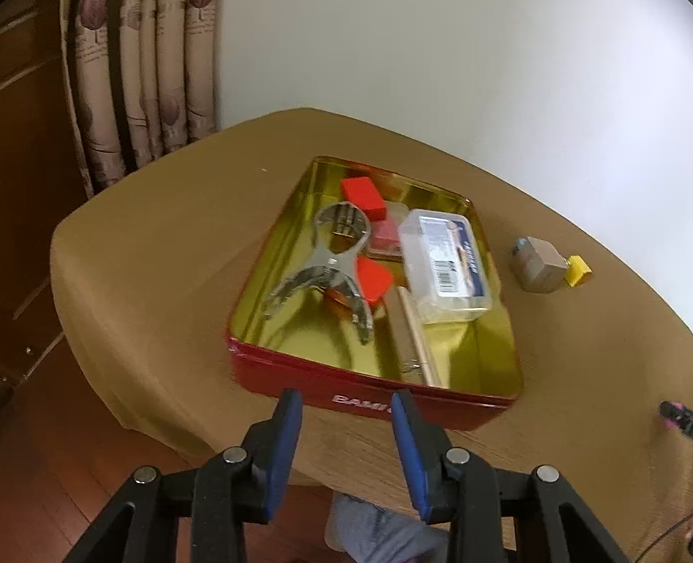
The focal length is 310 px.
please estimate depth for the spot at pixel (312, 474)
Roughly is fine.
0.17 metres
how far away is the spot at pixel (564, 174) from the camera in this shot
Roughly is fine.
0.48 metres
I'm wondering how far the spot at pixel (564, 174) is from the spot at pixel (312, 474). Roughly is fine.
0.66 metres
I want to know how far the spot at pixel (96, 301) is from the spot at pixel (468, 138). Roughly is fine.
0.67 metres
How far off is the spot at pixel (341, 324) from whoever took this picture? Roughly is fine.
0.25 metres
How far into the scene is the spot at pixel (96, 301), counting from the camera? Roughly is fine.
0.22 metres
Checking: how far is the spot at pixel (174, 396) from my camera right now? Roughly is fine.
0.19 metres
